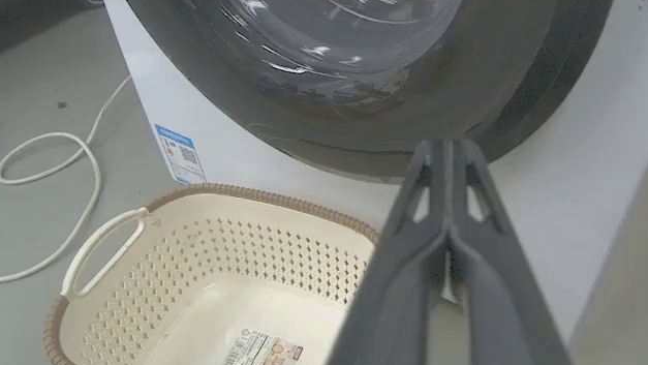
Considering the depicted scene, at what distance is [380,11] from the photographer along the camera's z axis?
1.494 ft

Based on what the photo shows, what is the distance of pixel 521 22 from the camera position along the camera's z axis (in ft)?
0.981

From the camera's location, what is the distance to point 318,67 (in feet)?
1.612

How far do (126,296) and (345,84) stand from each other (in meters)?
0.356

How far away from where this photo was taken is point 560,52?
0.946ft

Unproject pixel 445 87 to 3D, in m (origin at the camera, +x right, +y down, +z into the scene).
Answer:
(0.092, -0.073, 0.378)

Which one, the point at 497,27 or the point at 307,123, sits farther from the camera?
the point at 307,123

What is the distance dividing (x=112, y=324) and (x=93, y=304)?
39mm

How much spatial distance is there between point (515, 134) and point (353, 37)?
0.208 m

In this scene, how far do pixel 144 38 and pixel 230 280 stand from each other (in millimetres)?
321

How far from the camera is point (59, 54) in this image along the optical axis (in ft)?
4.044

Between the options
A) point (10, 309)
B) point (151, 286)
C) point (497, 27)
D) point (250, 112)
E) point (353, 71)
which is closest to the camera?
point (497, 27)

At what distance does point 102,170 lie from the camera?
92.4 centimetres

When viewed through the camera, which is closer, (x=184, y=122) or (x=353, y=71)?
(x=353, y=71)

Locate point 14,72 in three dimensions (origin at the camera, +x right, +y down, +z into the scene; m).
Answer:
(-0.642, -0.235, 1.187)

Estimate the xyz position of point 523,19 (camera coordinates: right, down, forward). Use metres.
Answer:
(0.124, -0.103, 0.296)

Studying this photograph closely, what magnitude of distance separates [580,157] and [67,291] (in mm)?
497

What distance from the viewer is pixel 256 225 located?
65.5 centimetres

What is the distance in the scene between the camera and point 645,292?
0.628 m

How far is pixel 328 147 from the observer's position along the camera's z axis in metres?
0.499

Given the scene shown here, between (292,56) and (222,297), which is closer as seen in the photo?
(292,56)

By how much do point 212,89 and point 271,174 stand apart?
145mm

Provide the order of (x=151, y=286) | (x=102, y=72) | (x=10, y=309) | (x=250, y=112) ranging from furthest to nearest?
(x=102, y=72)
(x=10, y=309)
(x=151, y=286)
(x=250, y=112)
